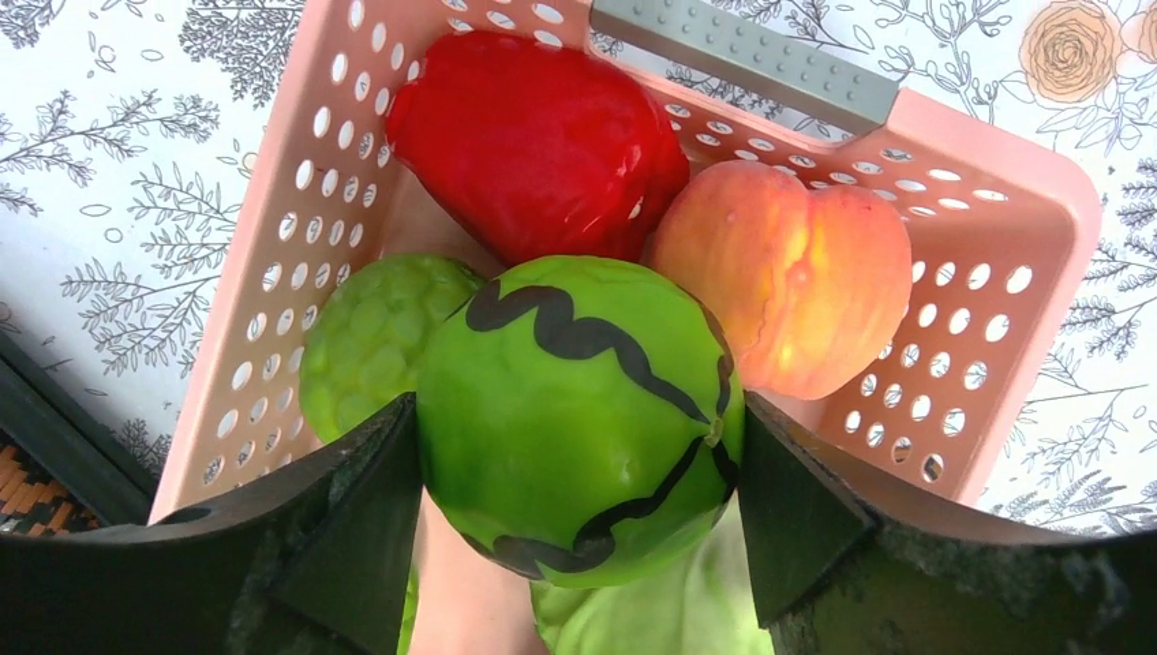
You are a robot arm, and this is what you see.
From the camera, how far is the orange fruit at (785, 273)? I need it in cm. 16.0 cm
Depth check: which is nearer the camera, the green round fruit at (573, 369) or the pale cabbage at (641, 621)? the green round fruit
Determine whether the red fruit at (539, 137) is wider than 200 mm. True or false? false
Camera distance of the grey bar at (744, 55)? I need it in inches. 5.7 in
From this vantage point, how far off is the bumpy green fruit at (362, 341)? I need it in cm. 16.2 cm
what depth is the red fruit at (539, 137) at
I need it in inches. 6.3 in
